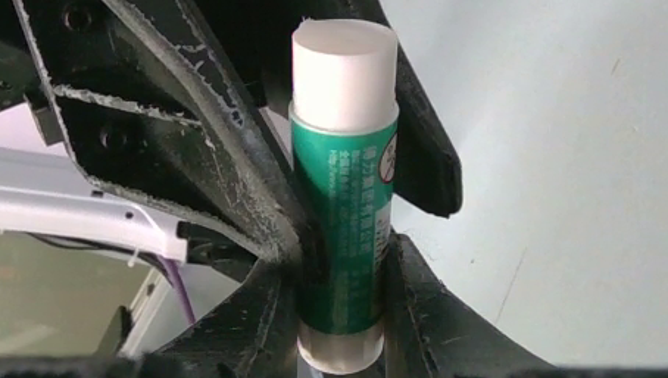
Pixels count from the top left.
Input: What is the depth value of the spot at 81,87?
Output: 14.3 cm.
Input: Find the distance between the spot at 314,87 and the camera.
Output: 10.4 cm.
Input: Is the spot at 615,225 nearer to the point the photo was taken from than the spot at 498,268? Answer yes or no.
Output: Yes.
